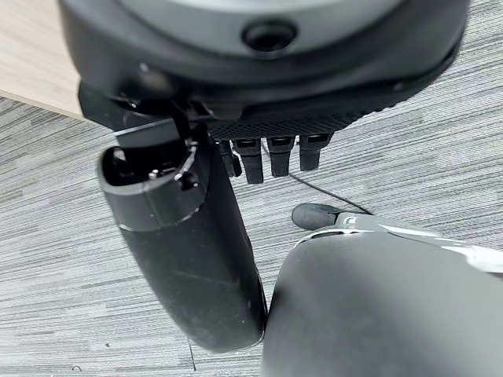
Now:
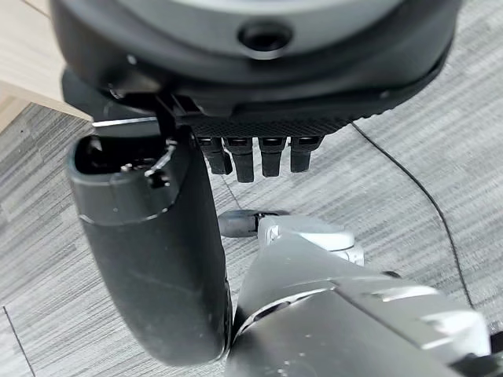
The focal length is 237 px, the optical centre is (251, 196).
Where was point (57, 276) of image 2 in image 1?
[15, 209]
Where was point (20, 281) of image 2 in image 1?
out of view
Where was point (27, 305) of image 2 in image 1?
out of view
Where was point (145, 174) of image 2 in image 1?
moved
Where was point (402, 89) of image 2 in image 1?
on the gripper
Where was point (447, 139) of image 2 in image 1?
[354, 211]
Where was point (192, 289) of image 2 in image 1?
on the gripper
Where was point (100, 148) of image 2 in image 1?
on the gripper
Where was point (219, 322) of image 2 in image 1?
on the gripper
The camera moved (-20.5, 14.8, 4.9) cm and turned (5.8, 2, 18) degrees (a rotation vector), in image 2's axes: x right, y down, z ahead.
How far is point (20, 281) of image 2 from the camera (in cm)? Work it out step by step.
Match in image 1: out of view, so can't triangulate
Depth: about 83.1 cm
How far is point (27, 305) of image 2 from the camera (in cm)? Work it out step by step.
Match in image 1: out of view, so can't triangulate
Depth: about 82.9 cm
